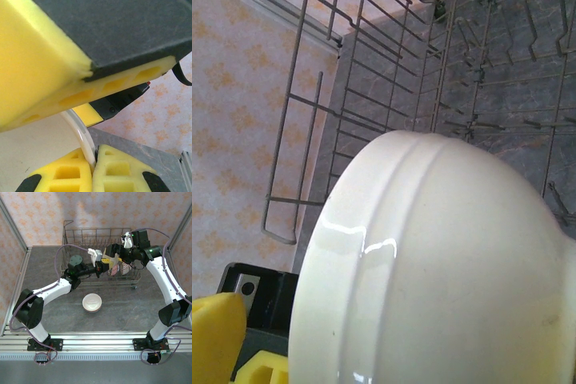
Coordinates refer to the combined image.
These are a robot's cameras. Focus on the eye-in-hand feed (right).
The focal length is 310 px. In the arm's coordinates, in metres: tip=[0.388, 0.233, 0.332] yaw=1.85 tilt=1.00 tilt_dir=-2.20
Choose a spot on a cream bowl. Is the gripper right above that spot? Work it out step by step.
Cream bowl: pixel (437, 264)
Spot straight below the gripper: (401, 306)
Offset right in the picture ≈ 0.026 m
Offset up in the picture ≈ 0.011 m
Picture right, in the arm's axes = (cos(yaw), sin(yaw)) = (cos(1.85), sin(1.85)) = (-0.276, 0.961)
Picture up, in the arm's axes = (-sin(yaw), cos(yaw)) = (-0.961, -0.276)
Move = offset right * picture right + offset up * picture up = 0.026 * (-0.276, 0.961) + 0.011 * (-0.961, -0.276) = (-0.018, 0.022) m
New position = tip + move = (0.388, 0.233) + (-0.018, 0.022) = (0.370, 0.255) m
Distance to move = sqrt((-0.018)^2 + 0.022^2) = 0.028 m
Lined up (within 0.02 m)? 0.028 >= 0.02, so no
